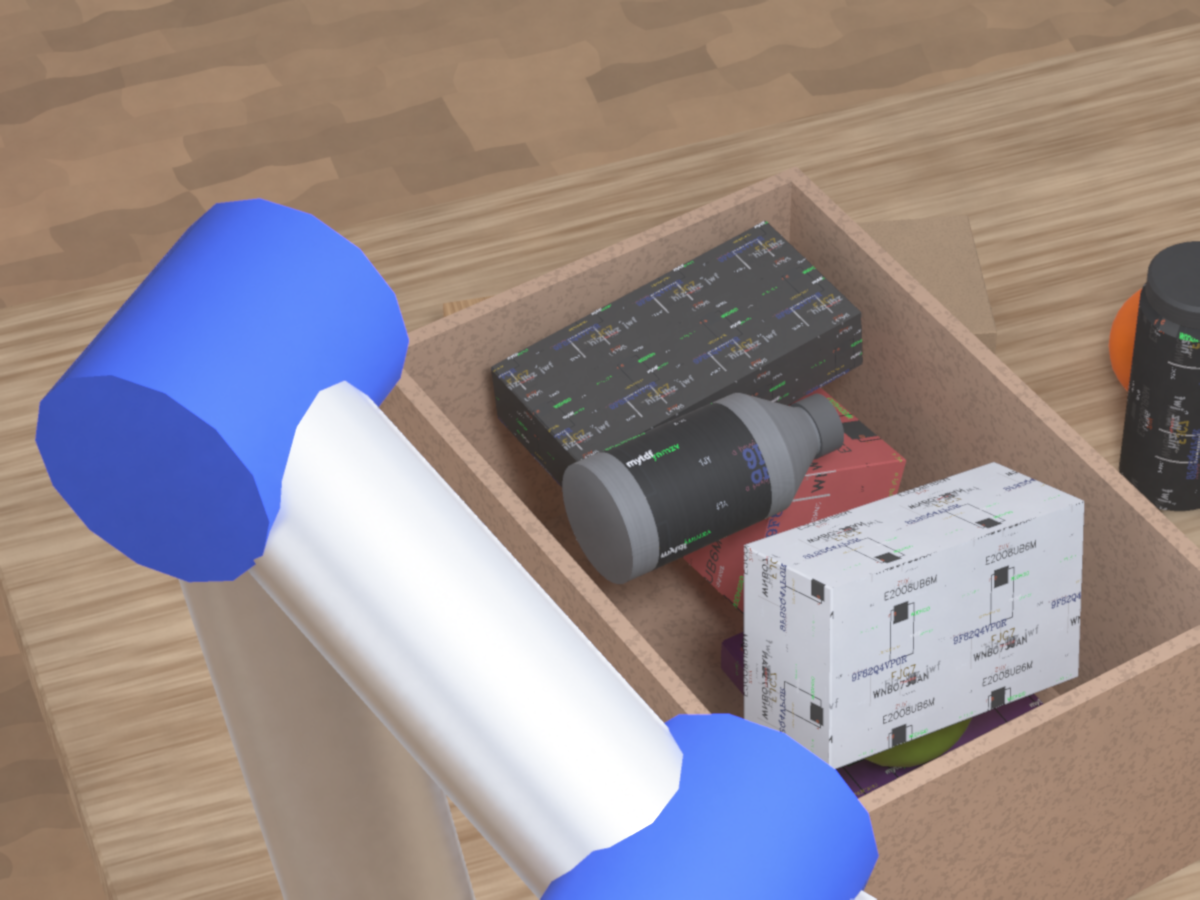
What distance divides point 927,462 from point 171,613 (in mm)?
403

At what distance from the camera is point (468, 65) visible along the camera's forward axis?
145.51 inches

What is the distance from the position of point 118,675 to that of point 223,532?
69.4 cm

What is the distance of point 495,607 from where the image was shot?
1.326m

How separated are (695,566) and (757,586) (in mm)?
214

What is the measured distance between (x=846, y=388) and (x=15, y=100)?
5.739 feet

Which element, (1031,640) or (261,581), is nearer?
(261,581)

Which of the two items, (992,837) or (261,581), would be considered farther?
(992,837)

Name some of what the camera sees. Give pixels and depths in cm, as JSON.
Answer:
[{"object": "box", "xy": [913, 612], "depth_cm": 179.2}]

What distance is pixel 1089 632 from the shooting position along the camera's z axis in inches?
76.83

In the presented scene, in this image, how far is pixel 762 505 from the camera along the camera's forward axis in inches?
74.78

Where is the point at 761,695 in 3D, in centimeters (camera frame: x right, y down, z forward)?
(7.5, 11.4, 181.7)

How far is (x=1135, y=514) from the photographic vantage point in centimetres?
186.7

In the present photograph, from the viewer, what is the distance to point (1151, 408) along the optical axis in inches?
80.91

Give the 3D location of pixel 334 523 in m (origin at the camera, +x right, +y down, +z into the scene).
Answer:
(-0.090, 0.025, 1.330)

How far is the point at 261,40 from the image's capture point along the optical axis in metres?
3.725

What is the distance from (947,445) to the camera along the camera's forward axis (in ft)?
6.573

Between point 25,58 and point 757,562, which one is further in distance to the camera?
point 25,58
